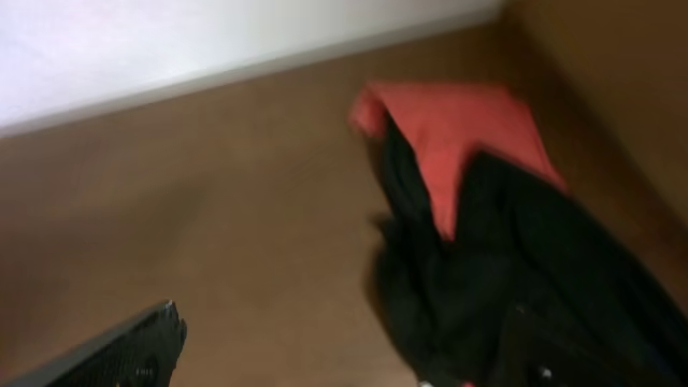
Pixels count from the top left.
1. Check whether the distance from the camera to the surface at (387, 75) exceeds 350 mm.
yes
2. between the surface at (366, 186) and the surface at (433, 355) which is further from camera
surface at (366, 186)
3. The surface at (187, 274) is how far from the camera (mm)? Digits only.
358
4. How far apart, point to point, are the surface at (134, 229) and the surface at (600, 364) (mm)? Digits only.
414
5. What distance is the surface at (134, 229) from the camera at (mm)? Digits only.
375
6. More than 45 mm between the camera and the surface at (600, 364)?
yes
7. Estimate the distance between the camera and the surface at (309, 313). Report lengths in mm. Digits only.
348
